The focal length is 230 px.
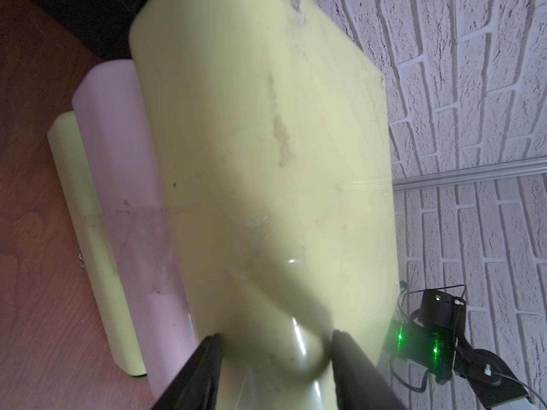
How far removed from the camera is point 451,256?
0.630 m

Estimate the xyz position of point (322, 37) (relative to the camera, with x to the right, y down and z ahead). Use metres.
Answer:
(0.023, -0.075, 0.110)

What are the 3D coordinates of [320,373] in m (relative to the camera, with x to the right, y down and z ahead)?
(0.019, 0.061, 0.088)

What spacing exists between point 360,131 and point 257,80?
94 mm

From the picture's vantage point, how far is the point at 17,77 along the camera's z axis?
19.7 centimetres

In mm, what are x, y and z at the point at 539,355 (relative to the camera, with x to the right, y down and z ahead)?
(578, 304, 477)

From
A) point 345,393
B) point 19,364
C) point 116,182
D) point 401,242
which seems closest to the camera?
point 345,393

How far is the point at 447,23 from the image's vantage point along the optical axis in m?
0.372

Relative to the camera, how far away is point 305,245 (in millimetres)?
87

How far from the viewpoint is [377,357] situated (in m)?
0.137

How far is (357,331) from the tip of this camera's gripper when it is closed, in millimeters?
53

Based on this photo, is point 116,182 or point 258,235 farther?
point 116,182

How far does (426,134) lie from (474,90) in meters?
0.135

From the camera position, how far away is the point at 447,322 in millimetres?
421

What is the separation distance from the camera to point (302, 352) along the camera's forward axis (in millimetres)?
85

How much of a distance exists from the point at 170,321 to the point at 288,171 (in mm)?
111

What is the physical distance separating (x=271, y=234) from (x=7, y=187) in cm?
23.4

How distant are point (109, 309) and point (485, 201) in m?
0.843

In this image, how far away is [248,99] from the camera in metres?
0.077

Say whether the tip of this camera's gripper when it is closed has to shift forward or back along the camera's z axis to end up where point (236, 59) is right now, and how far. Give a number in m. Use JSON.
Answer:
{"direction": "back", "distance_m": 0.019}

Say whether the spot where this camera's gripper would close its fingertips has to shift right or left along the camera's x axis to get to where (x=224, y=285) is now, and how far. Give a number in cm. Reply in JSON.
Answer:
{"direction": "left", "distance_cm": 2.1}

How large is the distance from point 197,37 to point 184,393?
100 millimetres

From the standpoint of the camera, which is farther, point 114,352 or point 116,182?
point 114,352

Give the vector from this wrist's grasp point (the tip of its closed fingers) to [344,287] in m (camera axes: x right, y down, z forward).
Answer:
(0.032, -0.014, 0.017)

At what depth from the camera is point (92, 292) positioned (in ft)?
0.714

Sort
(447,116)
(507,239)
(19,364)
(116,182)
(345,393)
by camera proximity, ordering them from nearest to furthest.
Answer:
(345,393) → (116,182) → (19,364) → (447,116) → (507,239)

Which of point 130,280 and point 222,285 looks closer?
point 222,285
